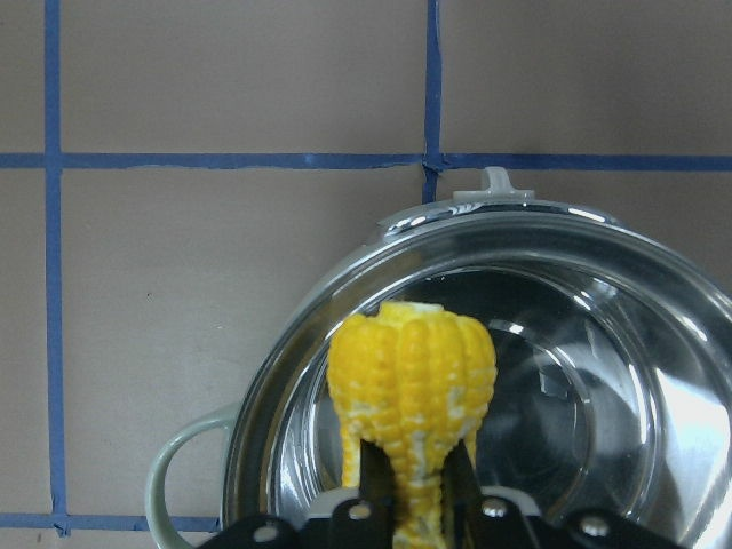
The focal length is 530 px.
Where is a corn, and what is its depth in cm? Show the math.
Position in the image: (410, 366)
Endpoints: (340, 420), (476, 429)
Span in the image = √((476 - 340)² + (429 - 420)²) = 136 px
Actual span ≈ 3.7 cm
Depth = focal length × actual span / span in the image = 530 × 3.7 / 136 = 14.4 cm
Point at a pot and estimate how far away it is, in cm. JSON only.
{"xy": [611, 331], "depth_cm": 27.4}
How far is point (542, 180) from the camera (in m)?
0.34
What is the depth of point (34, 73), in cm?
33.8
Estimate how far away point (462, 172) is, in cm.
33.7
